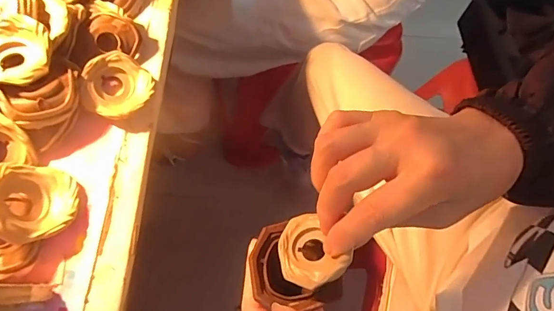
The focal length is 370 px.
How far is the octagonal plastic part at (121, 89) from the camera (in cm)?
27.7
